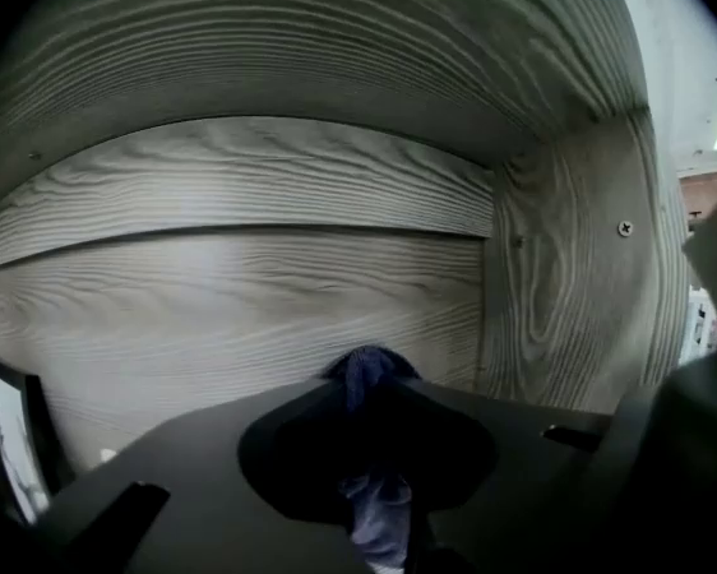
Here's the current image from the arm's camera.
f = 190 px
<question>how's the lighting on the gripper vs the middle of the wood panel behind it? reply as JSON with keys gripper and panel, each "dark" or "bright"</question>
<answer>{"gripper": "dark", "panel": "bright"}</answer>
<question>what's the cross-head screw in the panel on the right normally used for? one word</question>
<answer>Fastening</answer>
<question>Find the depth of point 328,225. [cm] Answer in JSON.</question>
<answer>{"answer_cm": 9.2}</answer>
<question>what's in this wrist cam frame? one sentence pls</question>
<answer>A dark gripper holds a bunched piece of blue fabric in front of a grey wood-grain surface, possibly the inside of a shelf or drawer.</answer>
